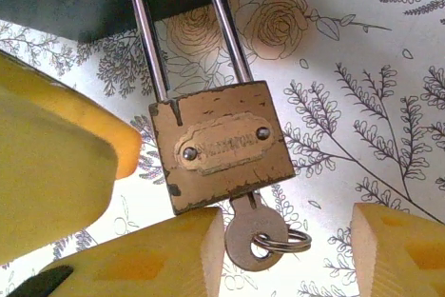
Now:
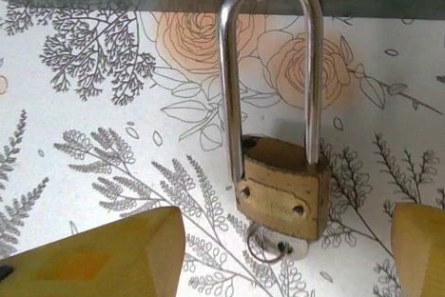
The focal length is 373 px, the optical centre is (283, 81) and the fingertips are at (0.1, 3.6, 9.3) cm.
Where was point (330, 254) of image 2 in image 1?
[314, 182]
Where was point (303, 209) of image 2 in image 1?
[267, 130]
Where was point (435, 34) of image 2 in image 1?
out of view
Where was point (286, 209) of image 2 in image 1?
[250, 139]
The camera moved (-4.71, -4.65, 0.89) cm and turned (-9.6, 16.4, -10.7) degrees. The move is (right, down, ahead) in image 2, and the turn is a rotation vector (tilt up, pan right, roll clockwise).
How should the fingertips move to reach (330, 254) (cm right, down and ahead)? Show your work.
In image 1: (314, 182)
Lens distortion: small
Corrected for the turn = (314, 182) rotated by (9.6, -16.4, 10.7) degrees = (194, 113)
Shift in y = 113 - 254 = -141 px
Pixels from centre = 113 - 81 = 32 px
Depth = (focal length * move down - pixels from centre * move ahead) / shift = (373 * (-4.65) - 32 * 0.89) / (-141) = (-1734.45 - 28.48) / (-141) = -1762.93 / (-141) = 12.5 cm
Right of the camera = (x - centre x) * depth / focal length = (330 - 283) * 12.5 / 373 = 1.6 cm
Down from the camera = (y - centre y) * depth / focal length = (254 - 81) * 12.5 / 373 = 5.8 cm
Offset = (right, down, depth) - fingertips = (1.6, 5.8, 12.5) - (0.1, 3.6, 9.3) = (1.5, 2.2, 3.2) cm
Is that point where the fingertips would close? no
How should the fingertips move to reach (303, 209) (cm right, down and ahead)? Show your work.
In image 1: (267, 130)
Lens distortion: small
Corrected for the turn = (267, 130) rotated by (9.6, -16.4, 10.7) degrees = (153, 54)
Shift in y = 54 - 209 = -155 px
Pixels from centre = 54 - 81 = -27 px
Depth = (focal length * move down - pixels from centre * move ahead) / shift = (373 * (-4.65) - (-27) * 0.89) / (-155) = (-1734.45 - (-24.03)) / (-155) = -1710.42 / (-155) = 11.0 cm
Right of the camera = (x - centre x) * depth / focal length = (303 - 283) * 11.0 / 373 = 0.6 cm
Down from the camera = (y - centre y) * depth / focal length = (209 - 81) * 11.0 / 373 = 3.8 cm
Offset = (right, down, depth) - fingertips = (0.6, 3.8, 11.0) - (0.1, 3.6, 9.3) = (0.5, 0.2, 1.7) cm
Is that point where the fingertips would close? maybe
